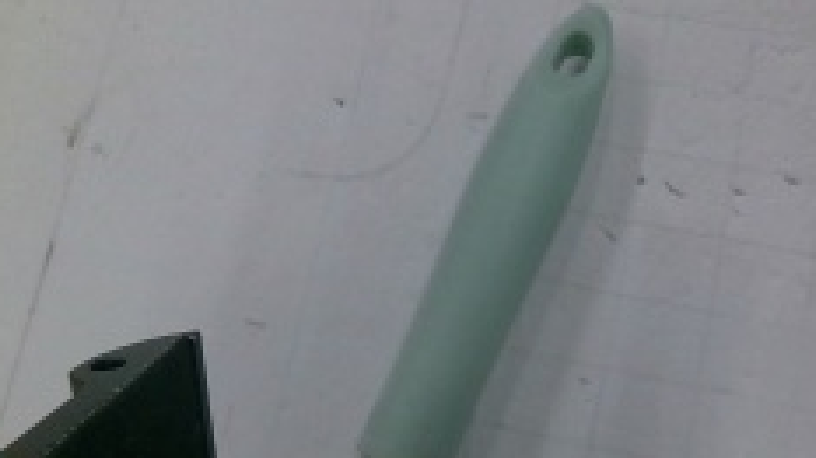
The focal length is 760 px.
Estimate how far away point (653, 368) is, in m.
0.193
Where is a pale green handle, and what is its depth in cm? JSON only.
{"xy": [523, 180], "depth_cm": 18.1}
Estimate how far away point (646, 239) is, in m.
0.198
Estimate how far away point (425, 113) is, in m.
0.209
